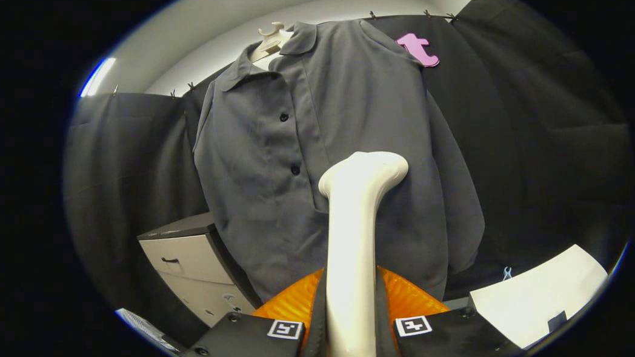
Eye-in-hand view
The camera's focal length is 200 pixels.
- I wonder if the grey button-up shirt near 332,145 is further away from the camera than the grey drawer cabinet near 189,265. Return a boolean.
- False
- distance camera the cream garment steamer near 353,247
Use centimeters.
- The camera is 11.6 cm from the cream garment steamer near 353,247.
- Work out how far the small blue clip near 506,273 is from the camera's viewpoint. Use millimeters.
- Depth: 601 mm.
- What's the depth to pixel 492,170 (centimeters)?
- About 65.1 cm from the camera.
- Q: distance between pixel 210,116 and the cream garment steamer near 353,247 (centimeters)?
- Somewhere around 41.5 cm.
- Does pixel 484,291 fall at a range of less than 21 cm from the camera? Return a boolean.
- False
